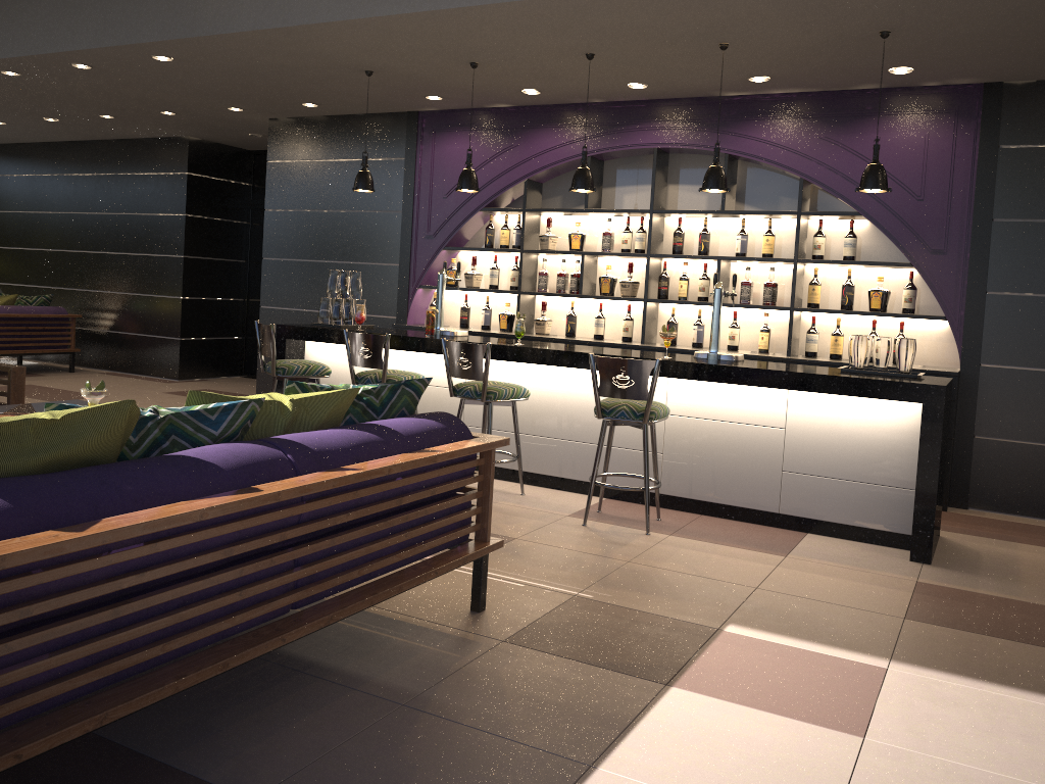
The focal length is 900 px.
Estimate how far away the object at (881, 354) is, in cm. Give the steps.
Edge pixels: (880, 336), (881, 369)
Physical size: about 18.3 cm
Size in pixels = sqrt((881 - 880)^2 + (369 - 336)^2) = 33 px
Depth = focal length * physical size / size in pixels = 900 * 18.3 / 33 = 499.1 cm
